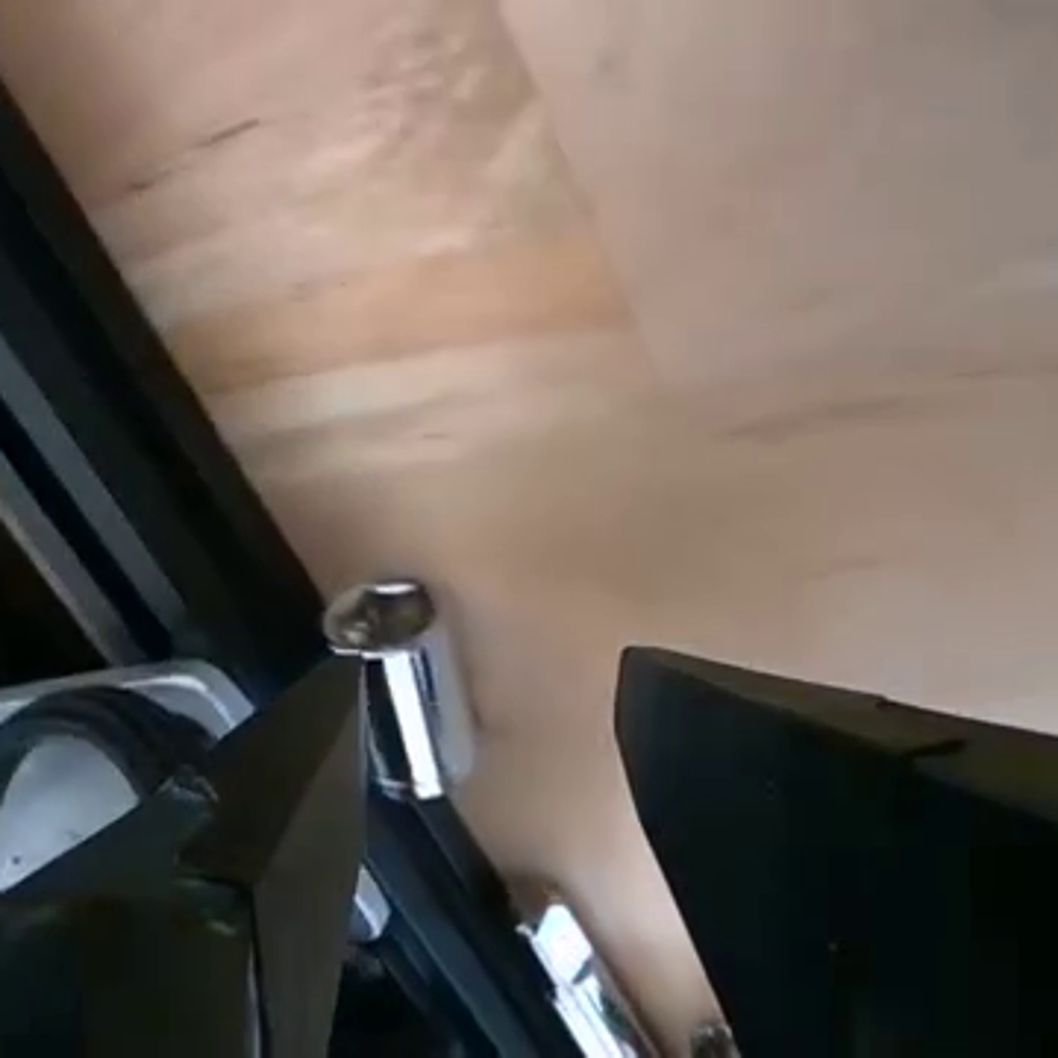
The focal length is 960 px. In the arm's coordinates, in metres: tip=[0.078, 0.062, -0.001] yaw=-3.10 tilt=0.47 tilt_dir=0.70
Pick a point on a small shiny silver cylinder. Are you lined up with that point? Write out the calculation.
Small shiny silver cylinder: at (404, 692)
Where the gripper would land: (537, 624)
Offset right in the image ≈ -0.013 m
Offset up in the image ≈ -0.005 m
Image right, in the arm's axes = (cos(yaw), sin(yaw)) = (cos(-3.10), sin(-3.10)) = (-0.999, -0.042)
Image up, in the arm's axes = (-sin(yaw), cos(yaw)) = (0.042, -0.999)
Move = offset right × image right + offset up × image up = -0.013 × (-0.999, -0.042) + (-0.005) × (0.042, -0.999) = (0.013, 0.006) m
Goal = tip + move = (0.078, 0.062) + (0.013, 0.006) = (0.091, 0.068) m
Distance to move = √(0.013² + 0.006²) = 0.014 m
Lined up (within 0.02 m)? 0.014 < 0.02, so yes
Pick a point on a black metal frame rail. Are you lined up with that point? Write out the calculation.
Black metal frame rail: at (54, 442)
Where the gripper would land: (537, 624)
Offset right in the image ≈ -0.056 m
Offset up in the image ≈ 0.023 m
Image right, in the arm's axes = (cos(yaw), sin(yaw)) = (cos(-3.10), sin(-3.10)) = (-0.999, -0.042)
Image up, in the arm's axes = (-sin(yaw), cos(yaw)) = (0.042, -0.999)
Move = offset right × image right + offset up × image up = -0.056 × (-0.999, -0.042) + 0.023 × (0.042, -0.999) = (0.057, -0.021) m
Goal = tip + move = (0.078, 0.062) + (0.057, -0.021) = (0.135, 0.041) m
Distance to move = √(0.057² + (-0.021)²) = 0.061 m
Lined up (within 0.02 m)? 0.061 ≥ 0.02, so no
